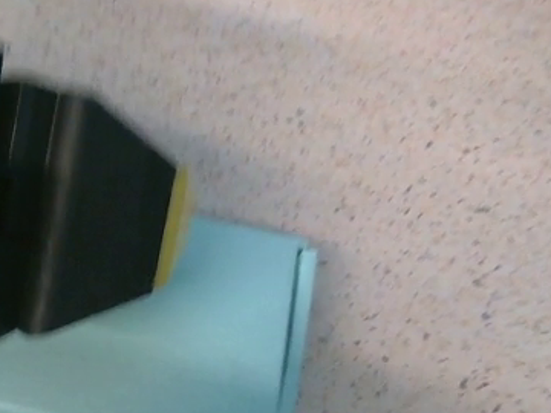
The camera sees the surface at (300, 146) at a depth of 0.33 m.
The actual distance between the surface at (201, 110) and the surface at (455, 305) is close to 0.16 m.
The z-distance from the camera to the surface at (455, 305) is 0.28 m.
